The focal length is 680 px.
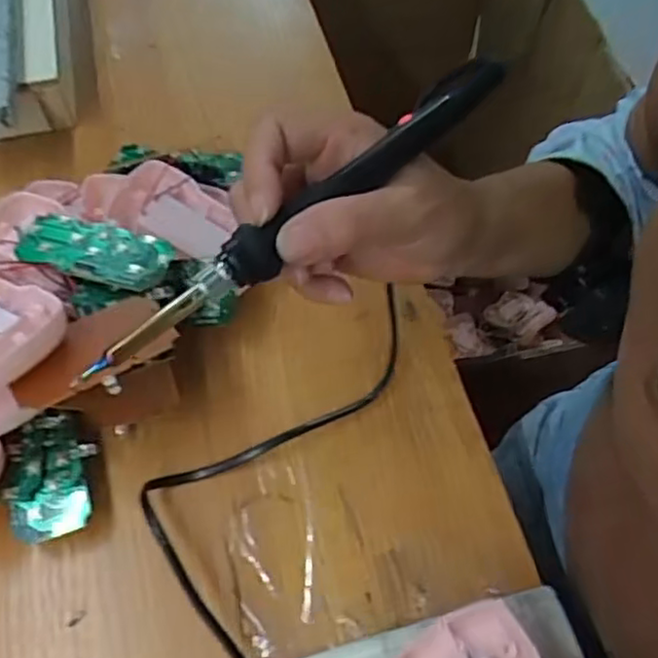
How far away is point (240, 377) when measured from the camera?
1.245ft

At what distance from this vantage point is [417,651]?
0.27 meters

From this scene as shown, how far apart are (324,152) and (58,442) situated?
197 mm

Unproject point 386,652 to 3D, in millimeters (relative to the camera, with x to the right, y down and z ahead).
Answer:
(26, 146, 308)

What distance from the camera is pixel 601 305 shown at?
366 millimetres

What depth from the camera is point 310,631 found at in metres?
0.32

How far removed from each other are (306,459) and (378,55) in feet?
3.19

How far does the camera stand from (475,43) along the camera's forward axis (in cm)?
119.8

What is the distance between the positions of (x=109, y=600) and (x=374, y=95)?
1.09m

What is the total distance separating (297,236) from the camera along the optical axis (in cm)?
25.1

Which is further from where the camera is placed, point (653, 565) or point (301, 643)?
point (653, 565)

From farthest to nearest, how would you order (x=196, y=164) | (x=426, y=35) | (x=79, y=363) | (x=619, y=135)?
(x=426, y=35) → (x=196, y=164) → (x=619, y=135) → (x=79, y=363)

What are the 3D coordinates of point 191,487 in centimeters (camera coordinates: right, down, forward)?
(-7.1, 8.1, 35.2)

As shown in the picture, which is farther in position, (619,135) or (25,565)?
(619,135)

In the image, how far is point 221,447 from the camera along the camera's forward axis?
36.2cm

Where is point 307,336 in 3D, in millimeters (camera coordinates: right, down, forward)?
(-13, 4, 396)

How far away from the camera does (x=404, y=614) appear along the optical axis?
0.32 meters

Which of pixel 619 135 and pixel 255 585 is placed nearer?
pixel 255 585

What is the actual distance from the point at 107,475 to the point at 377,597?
0.483 ft

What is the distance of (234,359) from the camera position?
0.38 m

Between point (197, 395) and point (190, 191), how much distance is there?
0.393ft

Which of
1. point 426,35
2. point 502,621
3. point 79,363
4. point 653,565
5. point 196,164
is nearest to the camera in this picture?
point 502,621

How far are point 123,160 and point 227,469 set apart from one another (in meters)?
0.23
